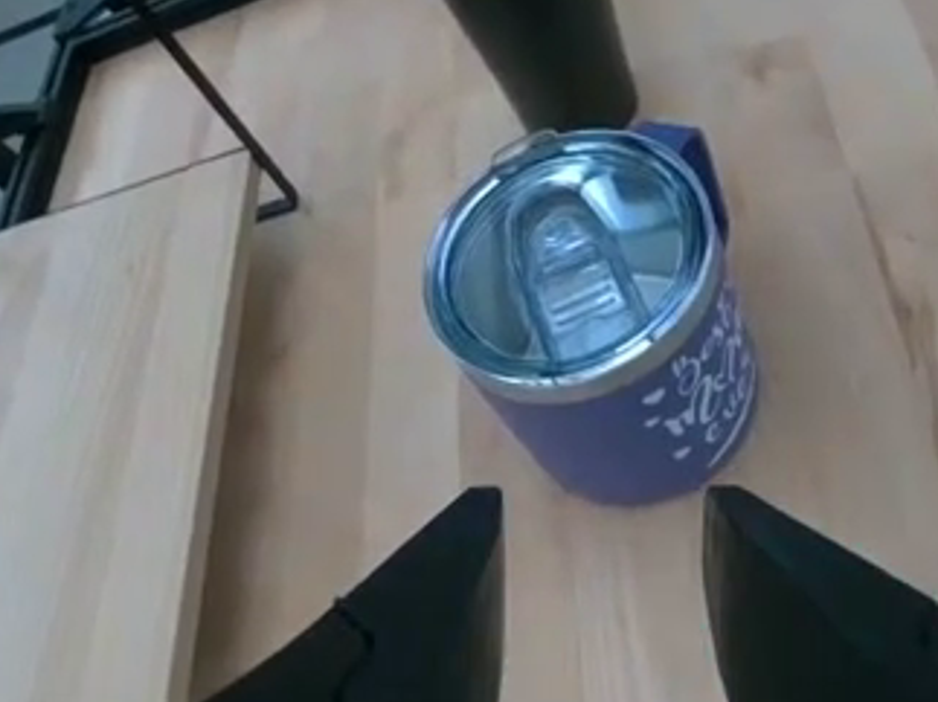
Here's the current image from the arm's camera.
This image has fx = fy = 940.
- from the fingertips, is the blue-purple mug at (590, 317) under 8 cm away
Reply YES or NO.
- NO.
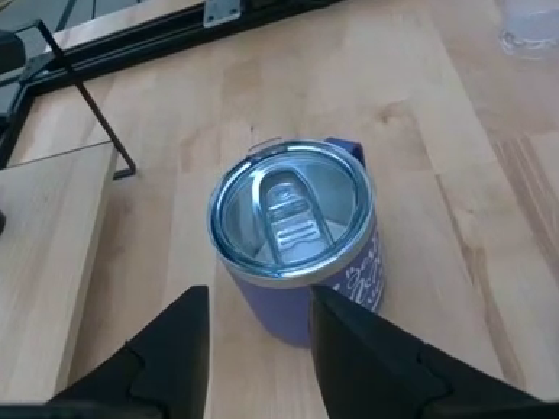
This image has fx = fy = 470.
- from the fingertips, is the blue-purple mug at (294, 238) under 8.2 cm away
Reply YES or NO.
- NO.
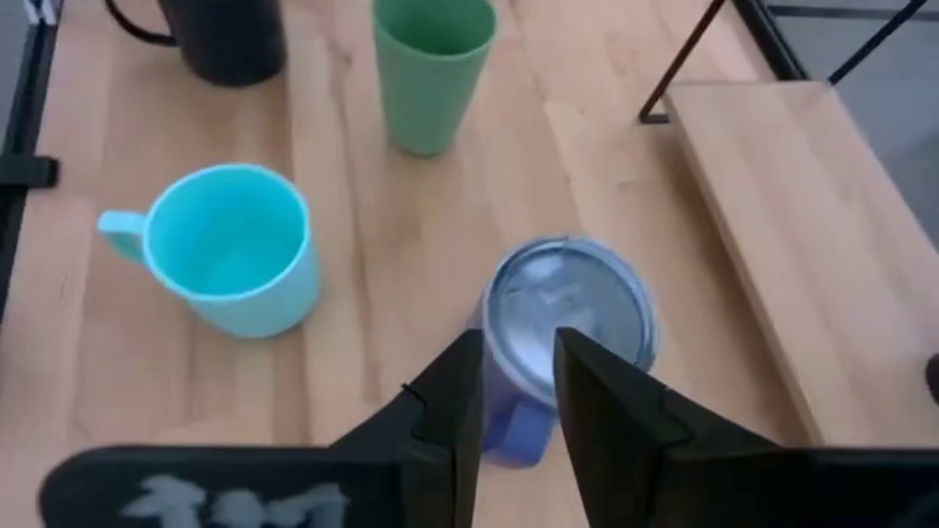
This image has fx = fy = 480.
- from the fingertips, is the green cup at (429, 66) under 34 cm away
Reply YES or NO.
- YES.
